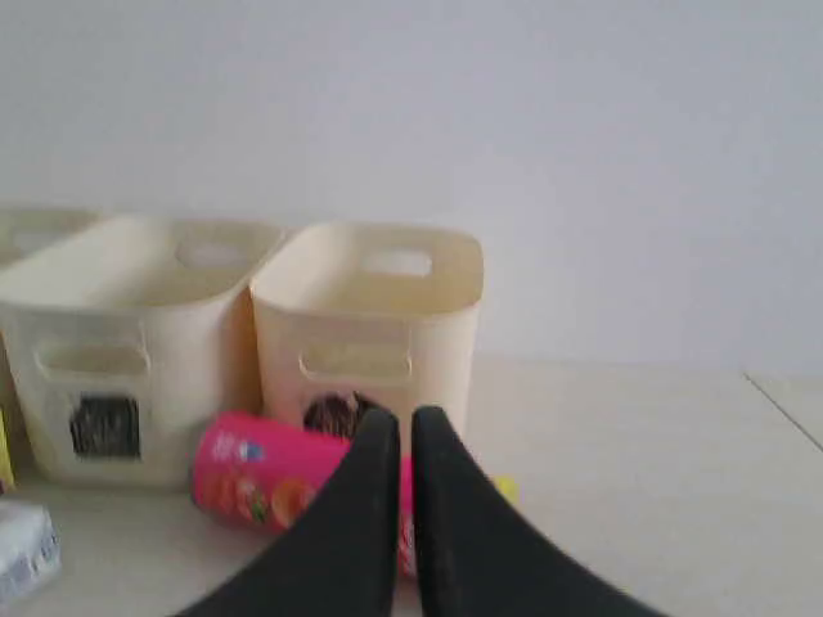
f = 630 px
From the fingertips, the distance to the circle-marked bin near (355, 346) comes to 12.4 in.
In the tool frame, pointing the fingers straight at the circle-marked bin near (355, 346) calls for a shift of 1.3 in left and 4.8 in down.
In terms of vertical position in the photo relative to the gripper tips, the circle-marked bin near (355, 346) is further up.
